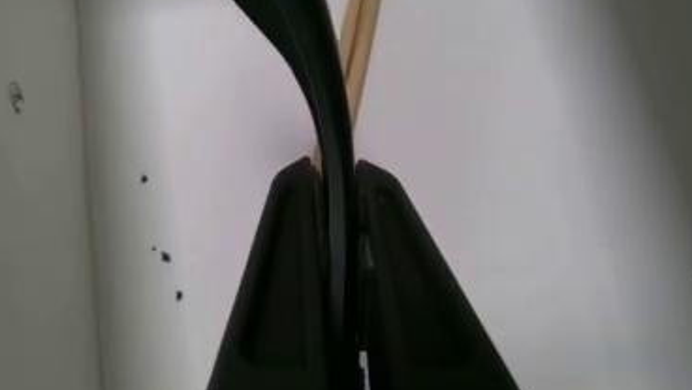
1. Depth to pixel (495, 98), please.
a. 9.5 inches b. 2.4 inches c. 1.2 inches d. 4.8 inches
a.
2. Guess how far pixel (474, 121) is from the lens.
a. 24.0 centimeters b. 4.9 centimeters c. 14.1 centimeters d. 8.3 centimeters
a.
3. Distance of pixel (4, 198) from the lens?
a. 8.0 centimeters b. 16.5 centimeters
b.
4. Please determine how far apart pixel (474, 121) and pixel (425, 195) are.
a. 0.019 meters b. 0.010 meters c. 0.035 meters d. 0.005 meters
c.
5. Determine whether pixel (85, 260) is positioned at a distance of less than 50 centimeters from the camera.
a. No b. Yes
b.
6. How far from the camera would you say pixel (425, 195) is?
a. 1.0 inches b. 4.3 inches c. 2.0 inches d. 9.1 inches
d.
